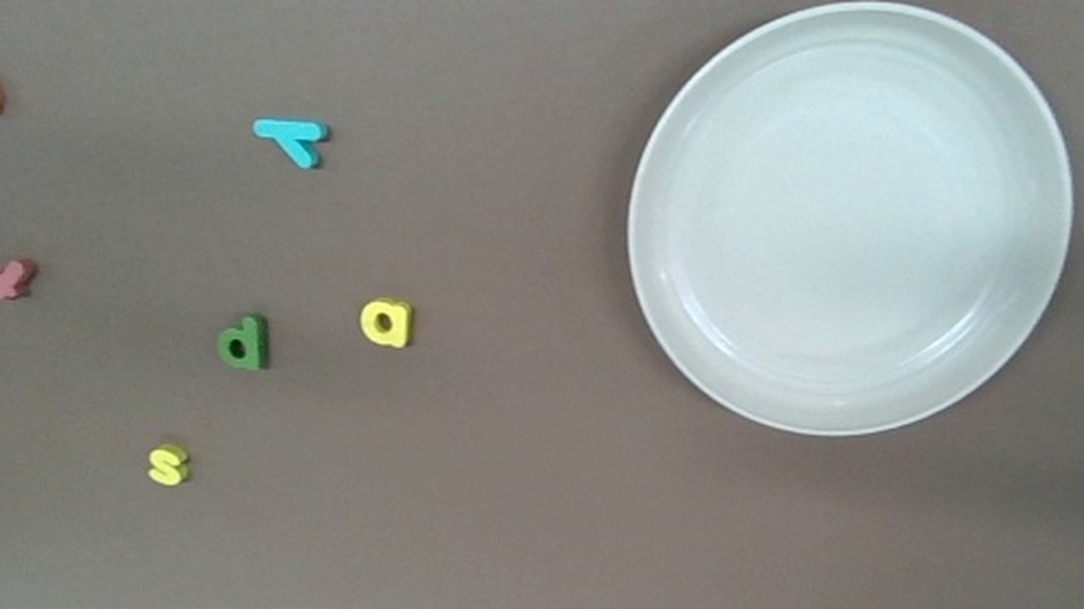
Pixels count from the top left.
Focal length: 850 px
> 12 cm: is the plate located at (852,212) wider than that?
Yep.
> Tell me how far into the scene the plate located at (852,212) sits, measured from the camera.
400 mm.
